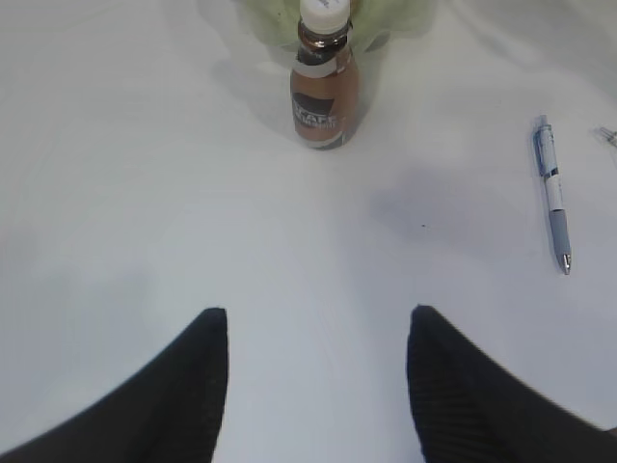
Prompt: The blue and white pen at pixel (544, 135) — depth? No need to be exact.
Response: 44 cm

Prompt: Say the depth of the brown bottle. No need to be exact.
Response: 34 cm

